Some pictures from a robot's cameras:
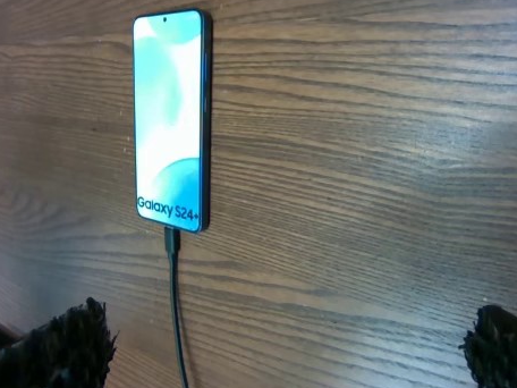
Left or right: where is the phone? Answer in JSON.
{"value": "left"}
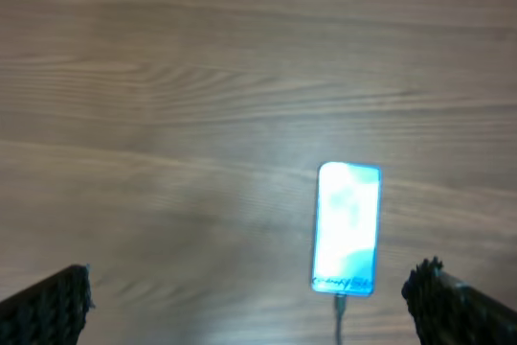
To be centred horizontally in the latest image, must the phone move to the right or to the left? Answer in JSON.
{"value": "left"}
